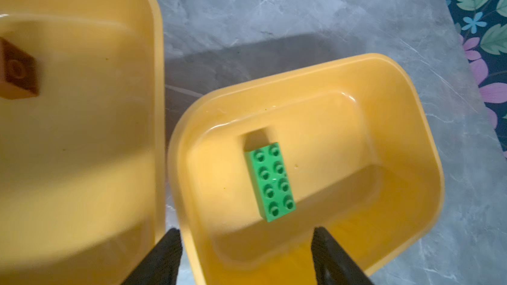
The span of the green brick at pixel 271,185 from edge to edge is 34 mm.
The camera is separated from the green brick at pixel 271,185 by 189 mm.
